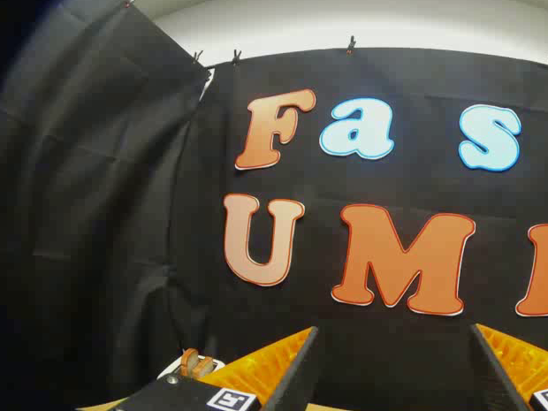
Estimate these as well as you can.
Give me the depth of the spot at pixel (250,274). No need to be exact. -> 0.93 m
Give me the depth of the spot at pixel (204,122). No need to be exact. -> 1.17 m
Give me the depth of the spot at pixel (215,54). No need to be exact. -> 1.32 m
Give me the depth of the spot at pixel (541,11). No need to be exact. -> 0.62 m
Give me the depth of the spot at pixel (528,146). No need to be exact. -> 0.56 m
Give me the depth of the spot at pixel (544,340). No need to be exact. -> 0.44 m
